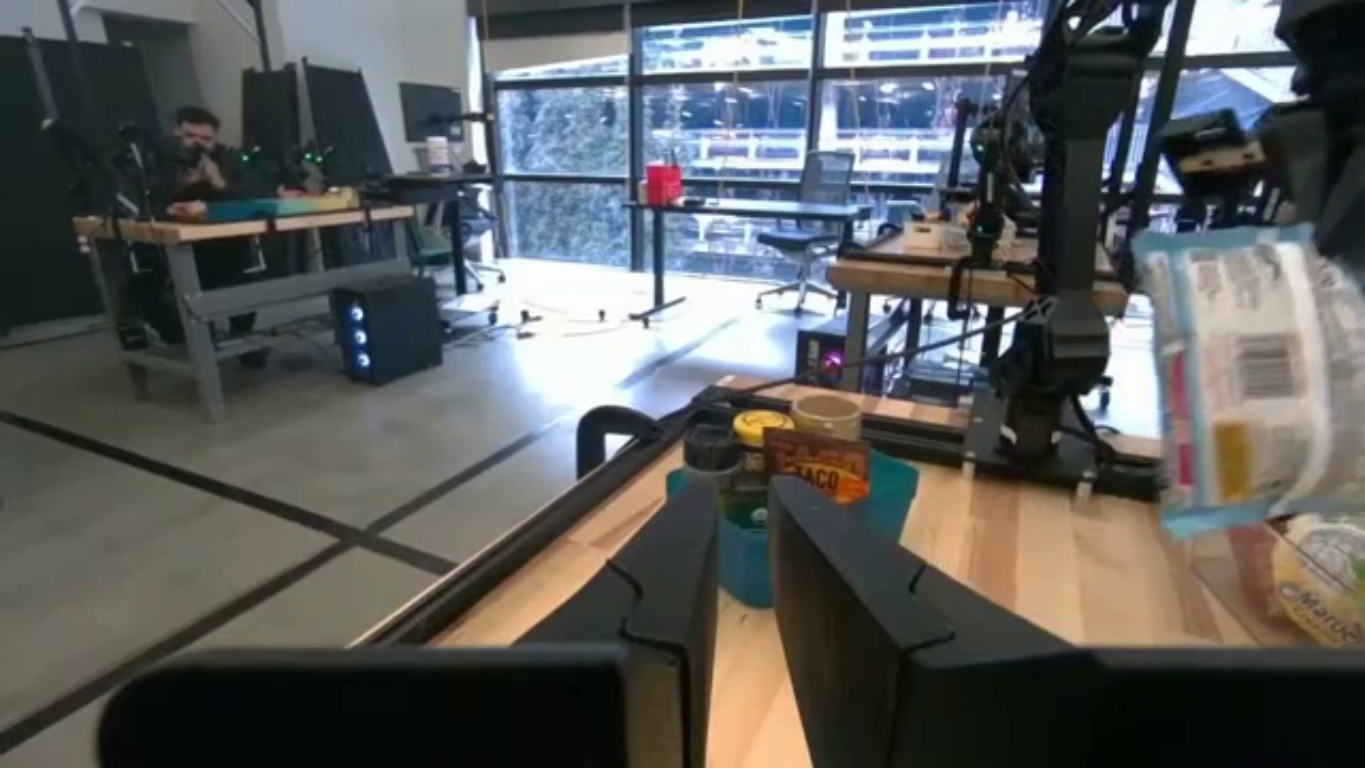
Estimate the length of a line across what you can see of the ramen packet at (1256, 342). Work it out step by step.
True span: about 14.4 cm
Edges: (1245, 229), (1274, 518)
Apparent span = sqrt((1274 - 1245)^2 + (518 - 229)^2) = 290 px
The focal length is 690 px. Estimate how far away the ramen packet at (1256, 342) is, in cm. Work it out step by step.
Distance from the camera = focal length * true span / apparent span = 690 * 14.4 / 290 = 34.3 cm
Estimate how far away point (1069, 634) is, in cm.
47.9
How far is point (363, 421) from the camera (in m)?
3.140
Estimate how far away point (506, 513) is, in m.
2.371
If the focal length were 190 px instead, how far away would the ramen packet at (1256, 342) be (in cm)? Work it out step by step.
Distance from the camera = focal length * true span / apparent span = 190 * 14.4 / 290 = 9.4 cm
